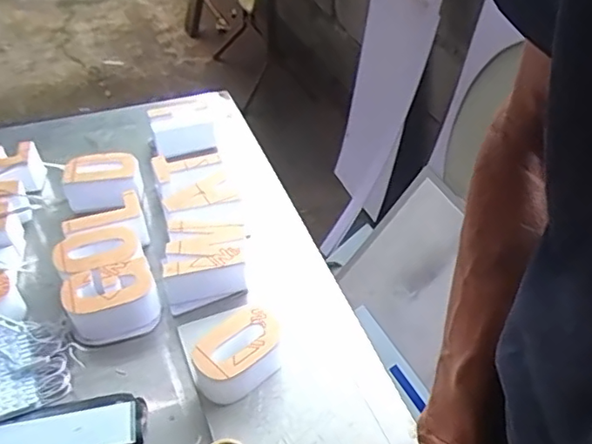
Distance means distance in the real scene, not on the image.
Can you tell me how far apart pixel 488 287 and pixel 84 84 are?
2329 mm

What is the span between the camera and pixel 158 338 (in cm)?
57.8

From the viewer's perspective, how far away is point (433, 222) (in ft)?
4.952

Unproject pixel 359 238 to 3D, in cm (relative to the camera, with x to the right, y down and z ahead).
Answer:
(18.6, 5.0, 167.7)

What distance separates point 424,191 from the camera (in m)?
1.496

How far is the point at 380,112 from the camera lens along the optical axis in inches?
69.05

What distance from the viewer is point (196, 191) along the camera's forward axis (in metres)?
0.680

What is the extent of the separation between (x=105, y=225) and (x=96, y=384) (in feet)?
0.586

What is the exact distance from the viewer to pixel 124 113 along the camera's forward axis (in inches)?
34.76

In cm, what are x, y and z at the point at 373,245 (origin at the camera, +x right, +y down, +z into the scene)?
(20.4, 6.2, 152.1)

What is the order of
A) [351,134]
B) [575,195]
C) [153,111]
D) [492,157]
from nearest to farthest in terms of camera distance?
[575,195]
[492,157]
[153,111]
[351,134]

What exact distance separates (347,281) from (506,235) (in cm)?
114.8

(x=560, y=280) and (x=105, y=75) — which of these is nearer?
(x=560, y=280)

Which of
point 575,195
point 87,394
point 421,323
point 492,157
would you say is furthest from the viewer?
point 421,323

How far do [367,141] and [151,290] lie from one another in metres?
1.348

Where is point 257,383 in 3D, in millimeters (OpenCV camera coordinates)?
(-36, 150, 531)

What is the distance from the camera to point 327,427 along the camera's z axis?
1.631 ft

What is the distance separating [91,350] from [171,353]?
0.244ft

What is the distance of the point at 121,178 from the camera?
70.3 centimetres

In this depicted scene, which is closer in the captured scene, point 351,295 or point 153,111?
point 153,111

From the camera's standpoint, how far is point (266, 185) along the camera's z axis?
837 mm

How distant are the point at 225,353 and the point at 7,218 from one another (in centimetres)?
30.0

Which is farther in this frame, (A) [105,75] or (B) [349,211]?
(A) [105,75]
